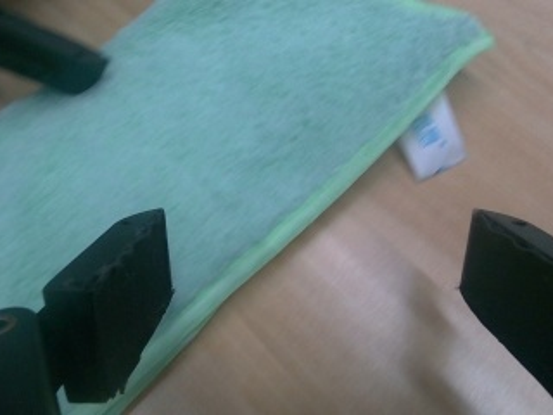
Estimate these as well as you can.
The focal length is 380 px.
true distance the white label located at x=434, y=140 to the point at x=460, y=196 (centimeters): 2.4
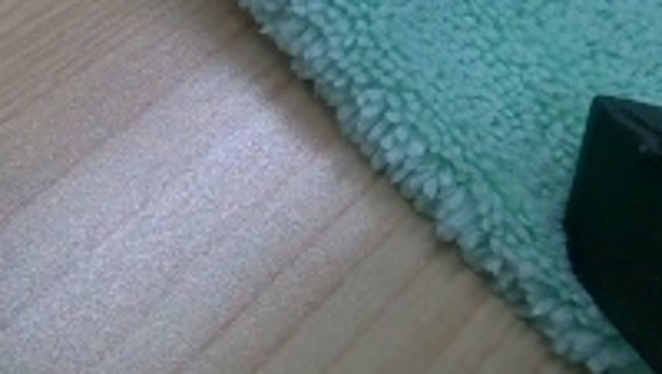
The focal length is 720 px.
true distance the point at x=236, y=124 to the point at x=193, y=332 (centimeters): 3.1
